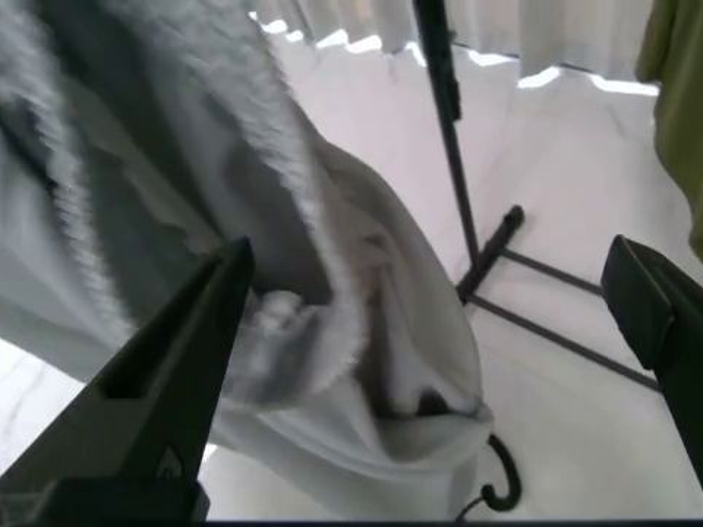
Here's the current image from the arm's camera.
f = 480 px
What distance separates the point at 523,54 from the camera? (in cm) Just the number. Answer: 134.2
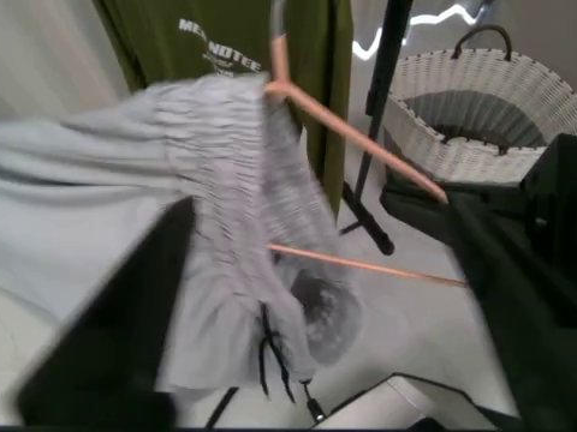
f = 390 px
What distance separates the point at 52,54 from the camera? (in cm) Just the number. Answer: 115.9
